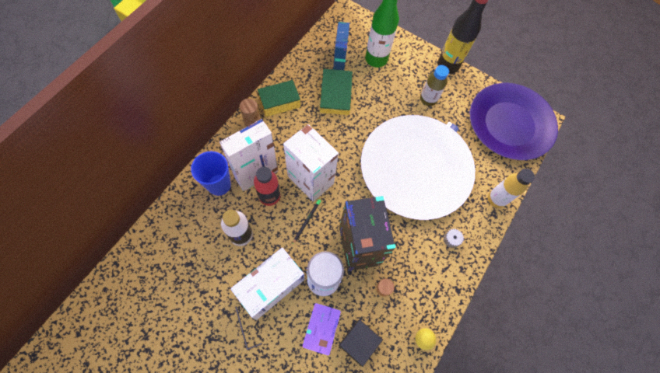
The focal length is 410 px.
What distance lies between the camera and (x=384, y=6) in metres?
0.875

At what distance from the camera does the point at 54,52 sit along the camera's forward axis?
211.3 centimetres

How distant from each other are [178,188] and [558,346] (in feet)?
5.428

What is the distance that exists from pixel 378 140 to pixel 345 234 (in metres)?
0.271

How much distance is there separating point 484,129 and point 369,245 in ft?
1.570

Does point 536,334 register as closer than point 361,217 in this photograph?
No

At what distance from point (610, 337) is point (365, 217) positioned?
161.7cm

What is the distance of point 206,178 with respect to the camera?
881mm

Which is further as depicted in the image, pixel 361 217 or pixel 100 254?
pixel 100 254

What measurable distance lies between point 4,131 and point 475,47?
2237 millimetres

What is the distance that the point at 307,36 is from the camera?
106.3cm

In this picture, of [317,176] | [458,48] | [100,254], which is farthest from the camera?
[458,48]

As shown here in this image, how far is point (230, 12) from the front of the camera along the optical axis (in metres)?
0.785

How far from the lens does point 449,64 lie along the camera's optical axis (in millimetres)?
1012

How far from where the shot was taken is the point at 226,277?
0.826 meters

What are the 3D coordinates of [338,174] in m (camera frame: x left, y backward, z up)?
(-0.019, -0.922, 0.027)

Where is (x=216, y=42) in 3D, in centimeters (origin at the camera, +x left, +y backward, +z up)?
(22.3, -80.0, 28.5)

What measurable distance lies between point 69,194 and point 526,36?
7.893 ft

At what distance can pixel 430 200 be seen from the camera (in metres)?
0.901

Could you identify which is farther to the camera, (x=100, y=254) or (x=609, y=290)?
(x=609, y=290)

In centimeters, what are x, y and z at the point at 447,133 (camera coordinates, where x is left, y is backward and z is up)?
(-27.7, -95.8, 12.6)

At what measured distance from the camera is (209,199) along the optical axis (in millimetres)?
886

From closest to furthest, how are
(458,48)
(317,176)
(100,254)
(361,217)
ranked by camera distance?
1. (361,217)
2. (317,176)
3. (100,254)
4. (458,48)
